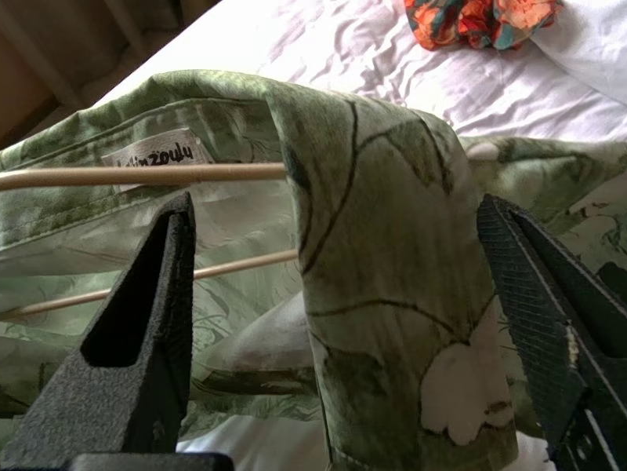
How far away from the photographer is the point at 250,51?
977mm

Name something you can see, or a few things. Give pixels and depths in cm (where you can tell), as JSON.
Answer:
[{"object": "bed", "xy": [471, 90], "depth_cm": 90.9}, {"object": "rod", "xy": [77, 176]}]

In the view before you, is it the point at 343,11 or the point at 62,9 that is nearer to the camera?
the point at 343,11

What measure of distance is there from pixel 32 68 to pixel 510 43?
163.8cm

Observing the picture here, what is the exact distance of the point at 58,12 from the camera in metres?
1.74

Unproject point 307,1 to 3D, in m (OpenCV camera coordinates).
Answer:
(-0.013, -0.475, 1.014)

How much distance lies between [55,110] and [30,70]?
18.3 centimetres

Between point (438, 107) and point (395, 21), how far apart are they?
21.7cm

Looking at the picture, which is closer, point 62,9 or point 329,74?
point 329,74

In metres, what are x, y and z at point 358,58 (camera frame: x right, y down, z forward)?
(0.084, -0.336, 0.952)

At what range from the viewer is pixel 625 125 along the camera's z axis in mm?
854

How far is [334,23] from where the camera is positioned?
98.6 centimetres

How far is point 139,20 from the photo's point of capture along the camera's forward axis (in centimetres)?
193.8

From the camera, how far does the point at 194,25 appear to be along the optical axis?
40.08 inches

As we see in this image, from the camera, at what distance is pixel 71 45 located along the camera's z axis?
1.86 metres

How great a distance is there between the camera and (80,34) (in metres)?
1.85

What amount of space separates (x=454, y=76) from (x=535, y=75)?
144 millimetres

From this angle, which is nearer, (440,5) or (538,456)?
(538,456)
